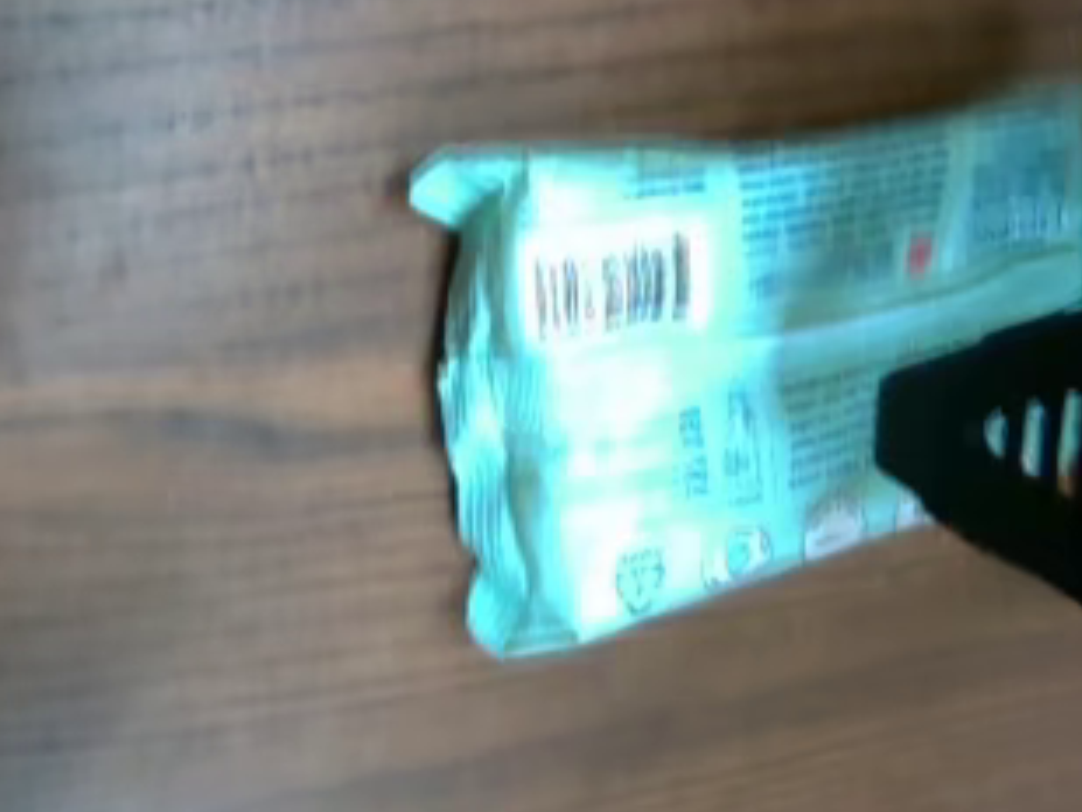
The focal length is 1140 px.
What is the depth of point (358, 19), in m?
0.169
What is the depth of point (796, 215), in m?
0.173
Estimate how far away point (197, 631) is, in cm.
18.1
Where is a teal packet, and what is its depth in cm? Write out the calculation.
Pixel: (698, 292)
Endpoints: (755, 144), (811, 560)
Size in pixels = √((811 − 755)² + (560 − 144)²) = 420 px
True size ≈ 6.8 cm
Depth = focal length × true size / size in pixels = 1140 × 6.8 / 420 = 18.5 cm
